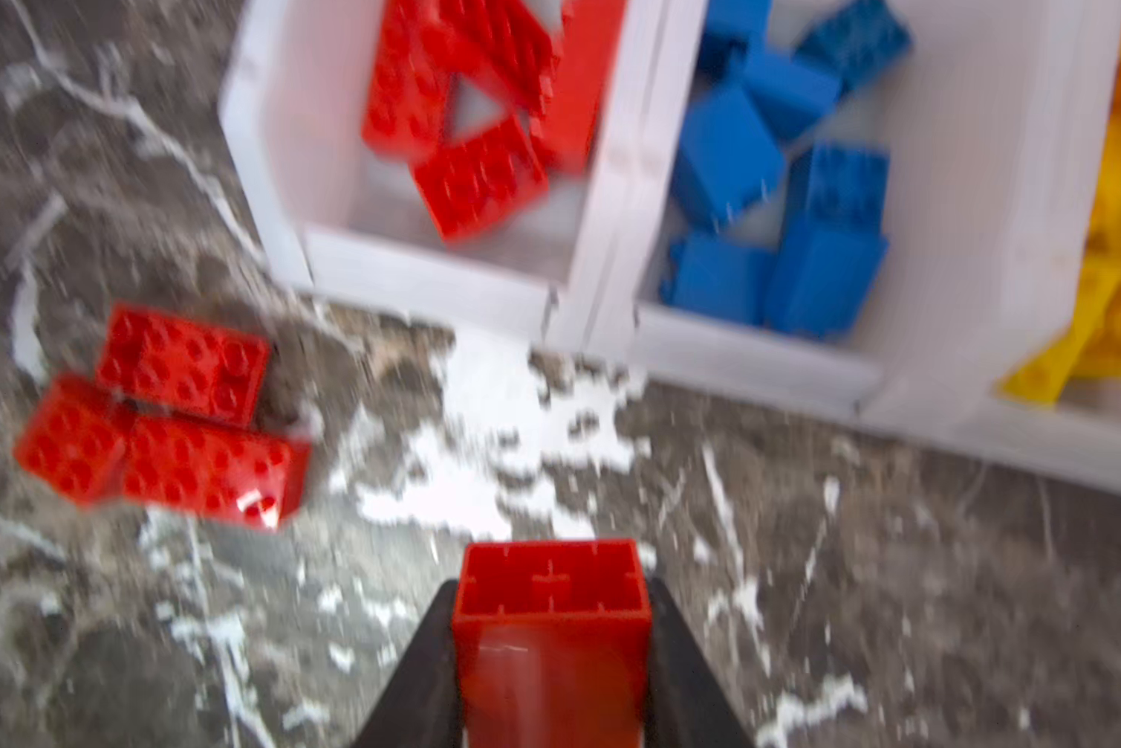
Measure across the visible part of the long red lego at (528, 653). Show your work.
Physical span ≈ 3.0 cm
Edges: (457, 653), (647, 653)
Apparent span = 647 - 457 = 190 px
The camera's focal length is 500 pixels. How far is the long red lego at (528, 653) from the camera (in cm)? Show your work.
Depth = focal length * physical span / apparent span = 500 * 3.0 / 190 = 7.9 cm
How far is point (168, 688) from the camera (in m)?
0.213
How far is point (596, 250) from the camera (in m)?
0.153
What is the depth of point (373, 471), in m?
0.218
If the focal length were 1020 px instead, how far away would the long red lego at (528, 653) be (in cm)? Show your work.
Depth = focal length * physical span / apparent span = 1020 * 3.0 / 190 = 16.1 cm
